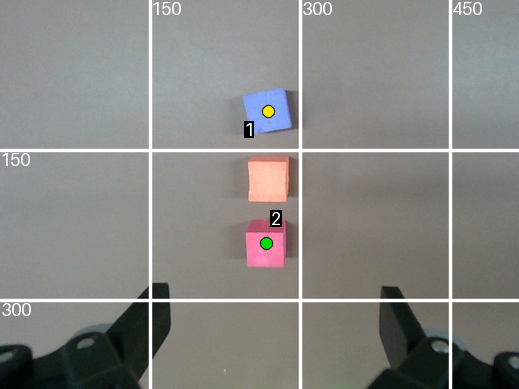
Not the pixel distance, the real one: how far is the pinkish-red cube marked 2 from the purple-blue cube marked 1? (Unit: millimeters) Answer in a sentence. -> The pinkish-red cube marked 2 and the purple-blue cube marked 1 are 207 millimeters apart.
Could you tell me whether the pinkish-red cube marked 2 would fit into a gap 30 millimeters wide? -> no
